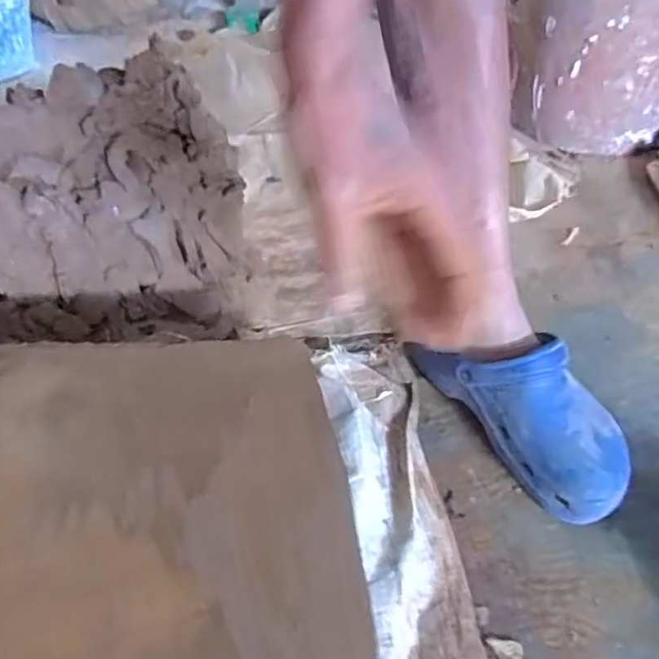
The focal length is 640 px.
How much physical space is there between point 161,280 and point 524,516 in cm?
43.0

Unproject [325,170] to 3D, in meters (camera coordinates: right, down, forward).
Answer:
(-0.002, -0.075, 0.318)

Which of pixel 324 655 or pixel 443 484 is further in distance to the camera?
pixel 443 484

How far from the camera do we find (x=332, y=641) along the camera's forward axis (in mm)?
354

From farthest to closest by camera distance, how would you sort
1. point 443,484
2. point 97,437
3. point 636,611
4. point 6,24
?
point 6,24, point 443,484, point 636,611, point 97,437

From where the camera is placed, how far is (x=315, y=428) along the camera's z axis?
464 millimetres

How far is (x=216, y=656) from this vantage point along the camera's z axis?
34.5 centimetres

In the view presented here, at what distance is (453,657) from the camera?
46.0cm

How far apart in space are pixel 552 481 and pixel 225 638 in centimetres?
32.1

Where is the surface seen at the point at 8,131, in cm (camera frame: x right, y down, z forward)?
(-28.8, -17.5, 60.0)

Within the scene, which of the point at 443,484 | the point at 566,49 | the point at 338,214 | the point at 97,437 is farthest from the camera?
the point at 566,49

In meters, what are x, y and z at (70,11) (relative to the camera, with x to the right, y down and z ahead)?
(-0.489, -0.592, 1.282)

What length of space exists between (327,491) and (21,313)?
0.40 meters

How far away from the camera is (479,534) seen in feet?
1.77

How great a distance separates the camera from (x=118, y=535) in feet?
1.29

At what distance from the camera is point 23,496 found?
1.331 ft

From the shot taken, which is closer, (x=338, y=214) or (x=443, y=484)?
(x=338, y=214)

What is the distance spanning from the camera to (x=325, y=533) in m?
0.40

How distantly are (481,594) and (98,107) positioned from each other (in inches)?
21.61

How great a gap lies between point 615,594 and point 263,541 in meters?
0.31

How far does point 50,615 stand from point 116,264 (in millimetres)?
381

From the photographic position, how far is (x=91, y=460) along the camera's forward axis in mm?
436

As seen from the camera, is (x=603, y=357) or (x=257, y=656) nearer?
(x=257, y=656)
